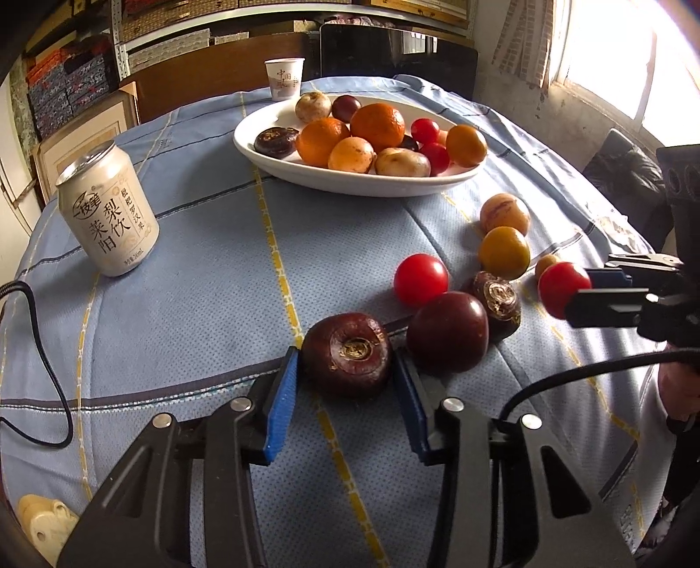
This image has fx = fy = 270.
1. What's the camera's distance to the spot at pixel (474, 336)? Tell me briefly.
About 10.5 cm from the camera.
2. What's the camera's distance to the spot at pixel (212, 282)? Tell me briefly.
About 15.5 cm from the camera.
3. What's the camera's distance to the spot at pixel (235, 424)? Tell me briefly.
About 6.6 cm from the camera.
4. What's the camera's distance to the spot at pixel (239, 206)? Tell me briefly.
About 19.9 cm from the camera.
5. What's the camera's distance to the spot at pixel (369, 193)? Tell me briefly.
About 18.2 cm from the camera.
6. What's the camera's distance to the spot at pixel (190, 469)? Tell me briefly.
About 5.9 cm from the camera.
